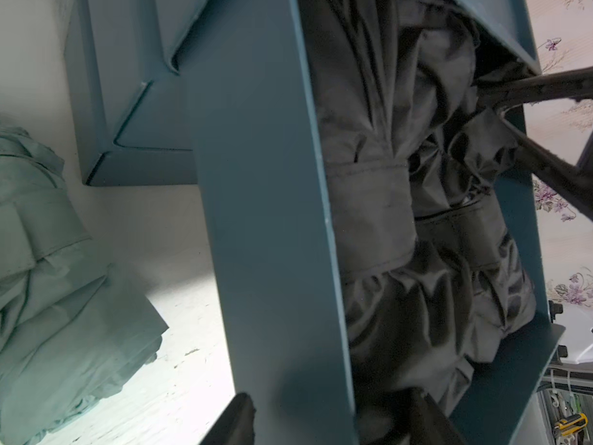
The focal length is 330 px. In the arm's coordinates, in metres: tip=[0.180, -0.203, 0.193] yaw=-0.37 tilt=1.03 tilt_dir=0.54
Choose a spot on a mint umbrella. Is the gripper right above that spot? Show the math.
Mint umbrella: pixel (7, 260)
Where the gripper would land: (339, 408)
Error right in the image ≈ -0.076 m
Error up in the image ≈ 0.049 m
Image right, in the arm's axes = (cos(yaw), sin(yaw)) = (cos(-0.37), sin(-0.37)) = (0.932, -0.362)
Image up, in the arm's axes = (-sin(yaw), cos(yaw)) = (0.362, 0.932)
Move = error right × image right + error up × image up = -0.076 × (0.932, -0.362) + 0.049 × (0.362, 0.932) = (-0.053, 0.073) m
Target = tip + move = (0.180, -0.203) + (-0.053, 0.073) = (0.127, -0.130) m
Length of the move = √((-0.053)² + 0.073²) = 0.090 m
Lined up (within 0.02 m)? 0.090 ≥ 0.02, so no
